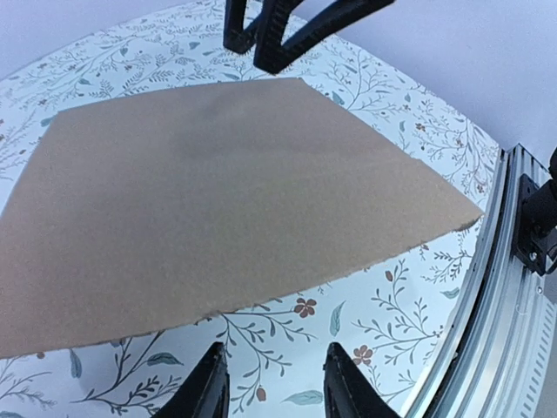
Query: Depth reading at the spot at pixel x=209, y=113 in millimetres? Number only.
Result: 210
Query: Find which of the spot at pixel x=251, y=406 and the spot at pixel x=355, y=380 lies farther from the camera.
Result: spot at pixel x=251, y=406
Query: What distance is the spot at pixel x=49, y=244 from the camera at in millimetres? Number only.
Result: 103
